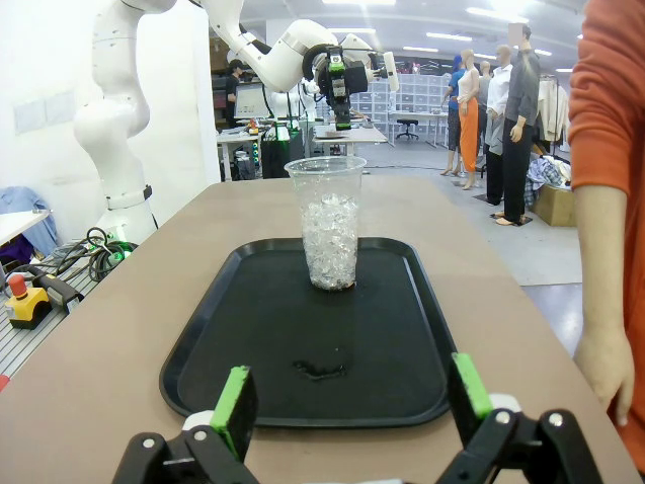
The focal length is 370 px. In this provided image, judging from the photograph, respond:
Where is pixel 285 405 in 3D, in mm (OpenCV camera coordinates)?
(-28, 125, 263)

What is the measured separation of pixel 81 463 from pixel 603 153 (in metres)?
0.54

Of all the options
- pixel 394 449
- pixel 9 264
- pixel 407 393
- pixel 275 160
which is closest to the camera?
pixel 394 449

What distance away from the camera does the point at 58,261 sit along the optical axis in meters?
0.79

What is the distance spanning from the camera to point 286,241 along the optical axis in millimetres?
528

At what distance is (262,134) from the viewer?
279.9cm

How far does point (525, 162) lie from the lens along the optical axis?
2.73m

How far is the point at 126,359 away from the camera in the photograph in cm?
31.5

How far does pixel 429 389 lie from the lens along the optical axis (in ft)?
0.87

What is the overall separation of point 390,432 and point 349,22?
17.932 ft

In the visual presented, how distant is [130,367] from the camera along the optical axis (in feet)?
1.00

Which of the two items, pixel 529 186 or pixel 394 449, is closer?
pixel 394 449

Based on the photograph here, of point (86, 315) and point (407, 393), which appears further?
point (86, 315)

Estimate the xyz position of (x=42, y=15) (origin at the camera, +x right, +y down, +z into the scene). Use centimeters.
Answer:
(-171.5, -142.3, 145.8)

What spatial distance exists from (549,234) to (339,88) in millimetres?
2842

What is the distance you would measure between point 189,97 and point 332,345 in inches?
68.69

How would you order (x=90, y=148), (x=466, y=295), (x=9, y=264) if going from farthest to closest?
(x=9, y=264)
(x=90, y=148)
(x=466, y=295)

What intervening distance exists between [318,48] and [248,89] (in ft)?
10.07

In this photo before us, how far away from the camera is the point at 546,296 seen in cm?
193.2

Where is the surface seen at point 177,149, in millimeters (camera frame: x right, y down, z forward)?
(-756, -490, 1798)

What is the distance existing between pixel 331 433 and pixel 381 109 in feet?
17.67

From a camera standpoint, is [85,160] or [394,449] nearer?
[394,449]

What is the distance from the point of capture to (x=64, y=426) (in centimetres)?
22.9
